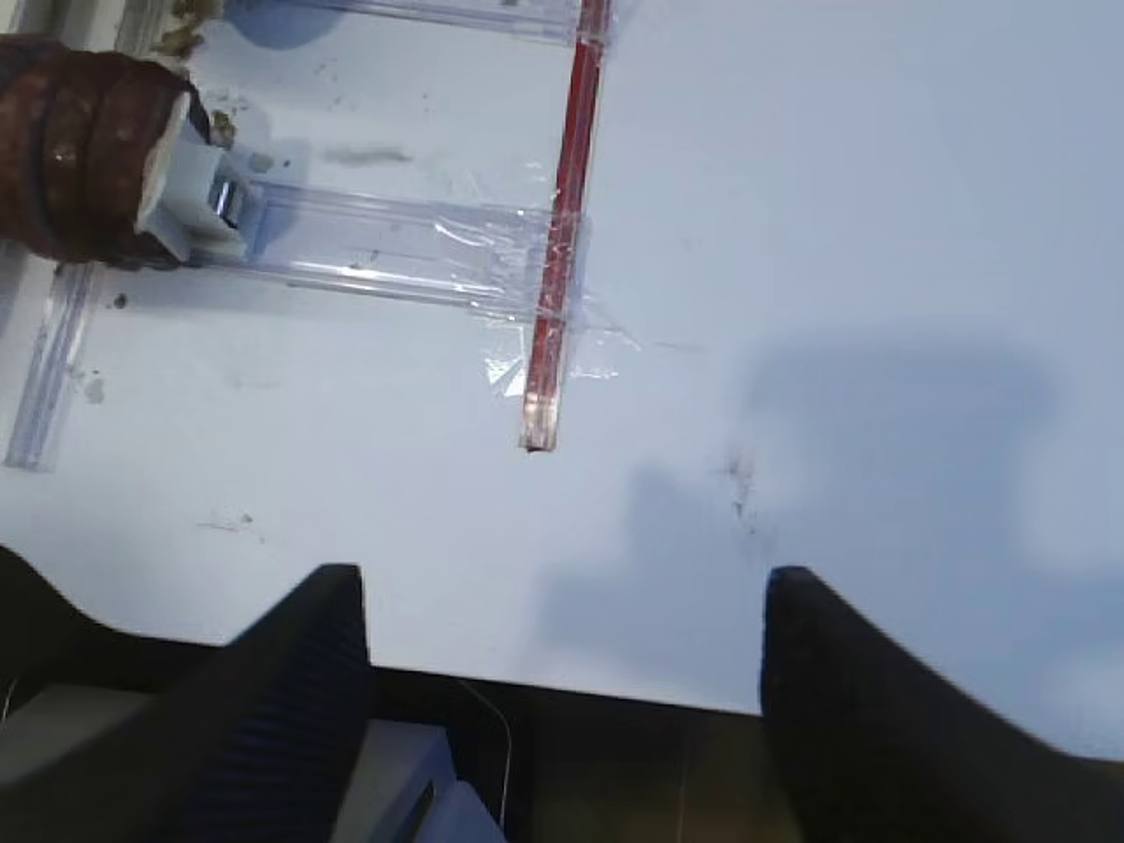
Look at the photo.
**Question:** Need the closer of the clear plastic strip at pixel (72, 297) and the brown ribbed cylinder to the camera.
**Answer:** The brown ribbed cylinder

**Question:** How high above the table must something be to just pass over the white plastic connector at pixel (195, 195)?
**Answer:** 2.1 inches

